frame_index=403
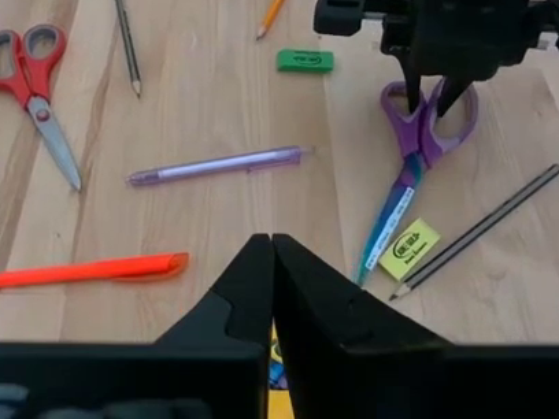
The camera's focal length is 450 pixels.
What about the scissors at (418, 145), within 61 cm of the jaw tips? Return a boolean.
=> True
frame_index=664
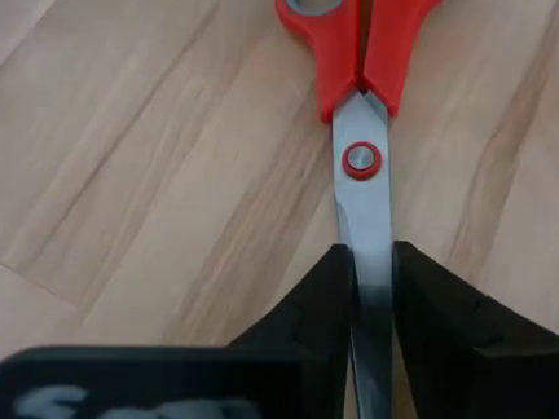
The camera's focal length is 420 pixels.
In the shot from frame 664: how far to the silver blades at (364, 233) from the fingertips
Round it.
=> 1 cm
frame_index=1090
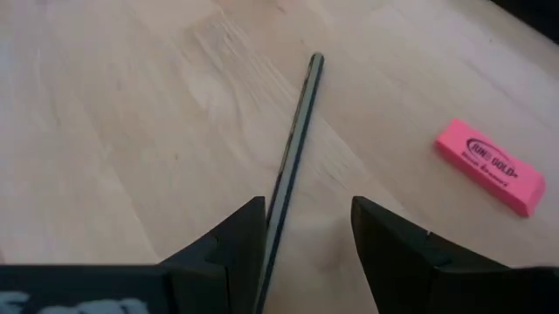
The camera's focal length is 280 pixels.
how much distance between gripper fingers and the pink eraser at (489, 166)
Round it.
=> 9 cm
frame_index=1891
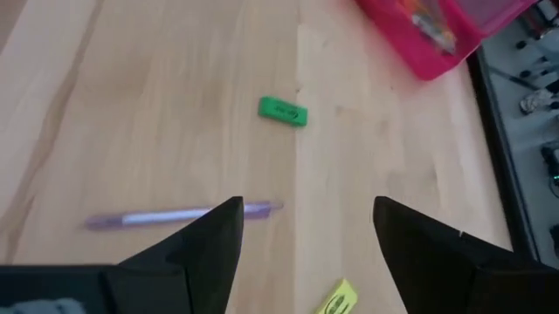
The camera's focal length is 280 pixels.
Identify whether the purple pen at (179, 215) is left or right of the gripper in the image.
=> Left
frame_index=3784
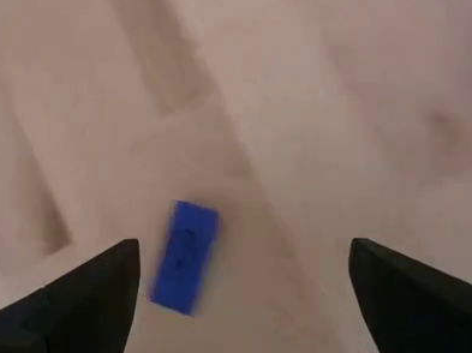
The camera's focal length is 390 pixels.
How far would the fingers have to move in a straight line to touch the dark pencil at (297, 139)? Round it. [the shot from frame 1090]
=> 4 cm
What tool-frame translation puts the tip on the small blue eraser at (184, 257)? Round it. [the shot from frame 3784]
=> 2 cm to the left, then 3 cm down, then 5 cm forward
